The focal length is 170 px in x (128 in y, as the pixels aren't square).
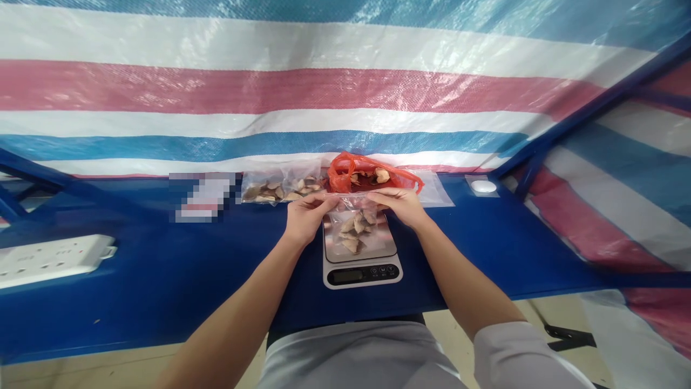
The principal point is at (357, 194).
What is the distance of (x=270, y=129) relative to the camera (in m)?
0.336

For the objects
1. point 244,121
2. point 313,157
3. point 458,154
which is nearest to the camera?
point 244,121

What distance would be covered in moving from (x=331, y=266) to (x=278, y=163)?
333 mm

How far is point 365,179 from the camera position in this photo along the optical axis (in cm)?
47.0

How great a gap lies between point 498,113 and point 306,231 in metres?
0.515

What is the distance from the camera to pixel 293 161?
1.409 feet

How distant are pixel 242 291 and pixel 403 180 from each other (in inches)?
16.34

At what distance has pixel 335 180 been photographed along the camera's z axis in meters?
0.352

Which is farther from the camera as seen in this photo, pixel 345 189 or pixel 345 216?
pixel 345 189

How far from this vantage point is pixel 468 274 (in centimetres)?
25.9

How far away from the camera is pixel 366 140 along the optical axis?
38.7 cm

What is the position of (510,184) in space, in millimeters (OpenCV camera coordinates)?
(473, -41, 532)

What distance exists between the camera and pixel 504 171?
0.522m

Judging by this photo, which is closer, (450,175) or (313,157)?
(313,157)

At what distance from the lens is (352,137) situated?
0.388m

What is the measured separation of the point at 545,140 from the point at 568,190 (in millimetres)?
171

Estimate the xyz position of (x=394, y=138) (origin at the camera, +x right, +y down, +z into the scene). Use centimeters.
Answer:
(8.2, -16.7, 38.4)

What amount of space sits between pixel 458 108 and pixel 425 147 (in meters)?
0.123

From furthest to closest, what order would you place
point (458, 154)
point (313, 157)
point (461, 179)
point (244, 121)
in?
point (461, 179) > point (458, 154) > point (313, 157) > point (244, 121)

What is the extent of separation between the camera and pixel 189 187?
0.374 metres

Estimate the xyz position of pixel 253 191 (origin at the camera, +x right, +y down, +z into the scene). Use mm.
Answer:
(-222, -6, 363)

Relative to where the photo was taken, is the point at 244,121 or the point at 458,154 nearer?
the point at 244,121

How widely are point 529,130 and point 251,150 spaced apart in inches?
25.94
